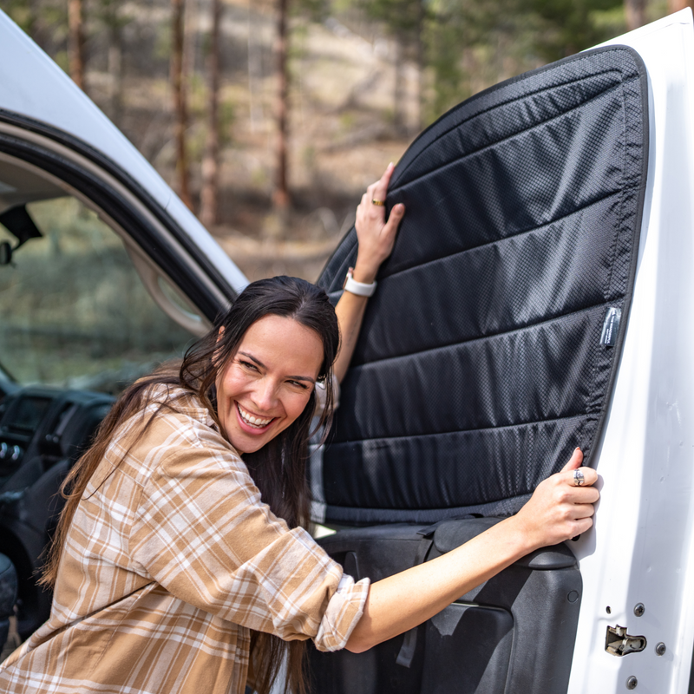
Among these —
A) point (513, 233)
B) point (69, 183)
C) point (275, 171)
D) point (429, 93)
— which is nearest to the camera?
point (513, 233)

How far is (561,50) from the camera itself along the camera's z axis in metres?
16.0

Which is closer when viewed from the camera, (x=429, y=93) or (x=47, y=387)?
(x=47, y=387)

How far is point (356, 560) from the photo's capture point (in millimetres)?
1810

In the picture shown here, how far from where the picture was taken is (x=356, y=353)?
2.14m

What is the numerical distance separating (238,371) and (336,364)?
0.65 meters

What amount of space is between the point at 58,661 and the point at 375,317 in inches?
45.7

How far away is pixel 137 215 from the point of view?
2.04 meters

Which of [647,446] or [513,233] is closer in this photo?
[647,446]

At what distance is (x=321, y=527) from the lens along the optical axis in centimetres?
217

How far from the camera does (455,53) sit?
20875mm

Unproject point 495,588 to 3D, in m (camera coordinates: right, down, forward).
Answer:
(0.30, 0.49, 1.44)

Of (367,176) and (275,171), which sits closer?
(275,171)

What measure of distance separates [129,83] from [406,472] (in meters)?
25.6

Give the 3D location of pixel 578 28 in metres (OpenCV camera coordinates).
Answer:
(5.00, -6.90, 15.48)

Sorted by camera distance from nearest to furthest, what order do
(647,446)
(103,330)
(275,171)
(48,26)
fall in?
(647,446) < (103,330) < (48,26) < (275,171)

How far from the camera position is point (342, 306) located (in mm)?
2090

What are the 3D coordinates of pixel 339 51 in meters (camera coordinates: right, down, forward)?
(-0.35, -13.89, 33.66)

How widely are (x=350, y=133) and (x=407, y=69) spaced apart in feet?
22.4

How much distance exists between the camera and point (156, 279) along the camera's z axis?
2578 mm

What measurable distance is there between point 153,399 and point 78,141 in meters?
0.77

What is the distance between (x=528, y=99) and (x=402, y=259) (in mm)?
546

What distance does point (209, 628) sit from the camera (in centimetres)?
148
